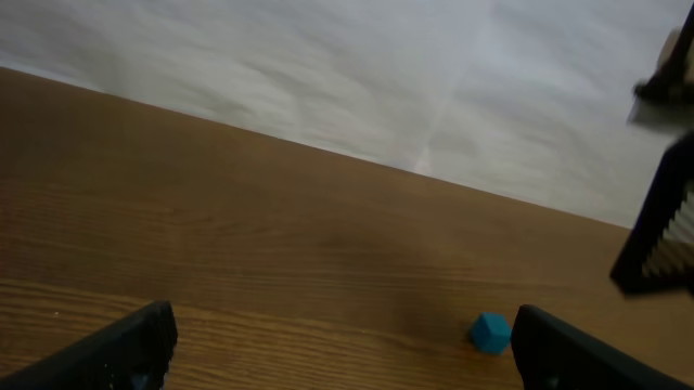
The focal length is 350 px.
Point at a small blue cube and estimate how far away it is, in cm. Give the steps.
Position in the image: (490, 332)
Endpoints: (482, 351), (500, 315)
Span in pixels = sqrt((500 - 482)^2 + (351 - 315)^2) = 40 px
Physical span ≈ 4.0 cm
Distance from the camera = focal length * physical span / span in pixels = 350 * 4.0 / 40 = 35.0 cm
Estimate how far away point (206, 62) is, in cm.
54.6
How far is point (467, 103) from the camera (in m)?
0.61
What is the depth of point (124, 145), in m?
0.45
